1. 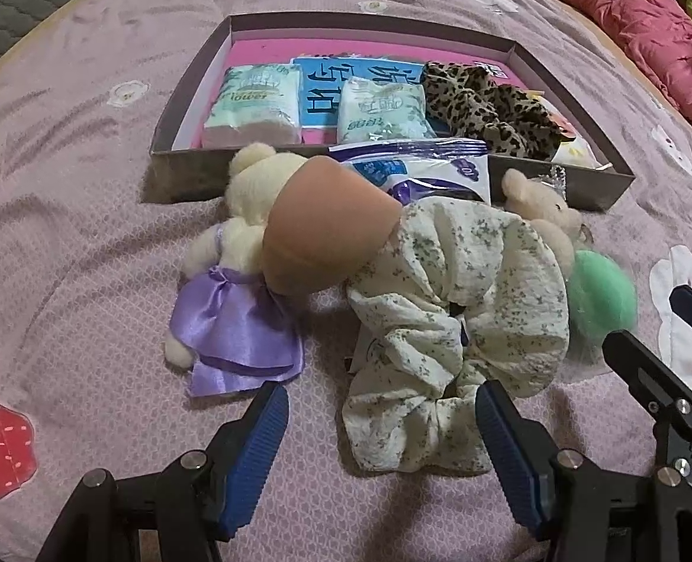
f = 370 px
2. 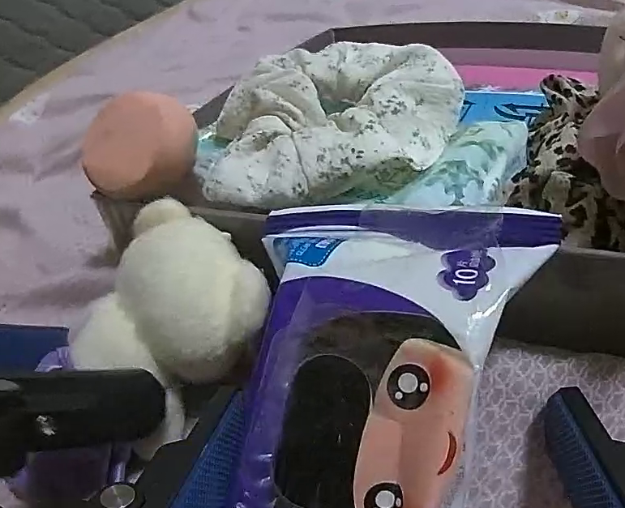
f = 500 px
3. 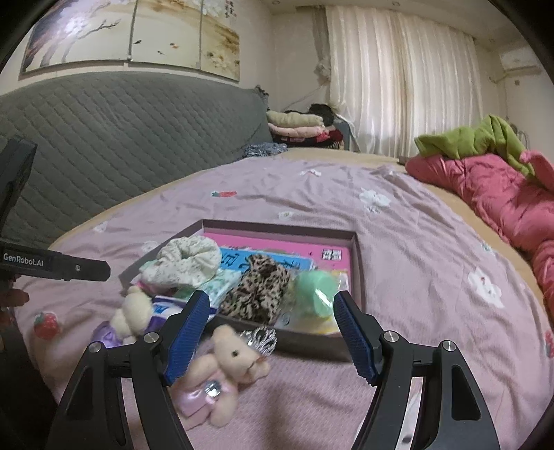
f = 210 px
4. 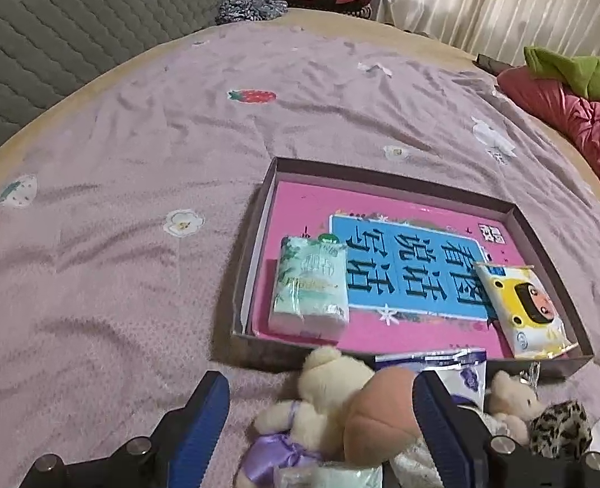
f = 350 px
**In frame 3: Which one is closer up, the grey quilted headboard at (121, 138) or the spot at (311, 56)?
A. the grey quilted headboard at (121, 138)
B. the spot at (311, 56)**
A

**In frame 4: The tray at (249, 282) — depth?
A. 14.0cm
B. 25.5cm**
B

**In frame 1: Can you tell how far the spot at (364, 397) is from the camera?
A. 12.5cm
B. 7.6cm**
A

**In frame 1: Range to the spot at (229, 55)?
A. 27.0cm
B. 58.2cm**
A

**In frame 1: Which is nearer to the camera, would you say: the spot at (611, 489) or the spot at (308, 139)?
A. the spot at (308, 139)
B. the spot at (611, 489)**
B

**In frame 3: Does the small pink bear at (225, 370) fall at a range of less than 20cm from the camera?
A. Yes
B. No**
A

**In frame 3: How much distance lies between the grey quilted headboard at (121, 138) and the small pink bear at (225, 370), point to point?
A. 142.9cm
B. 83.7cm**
B

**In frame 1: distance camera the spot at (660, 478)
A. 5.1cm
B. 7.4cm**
A

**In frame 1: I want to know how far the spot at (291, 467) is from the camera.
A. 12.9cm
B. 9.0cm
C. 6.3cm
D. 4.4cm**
A

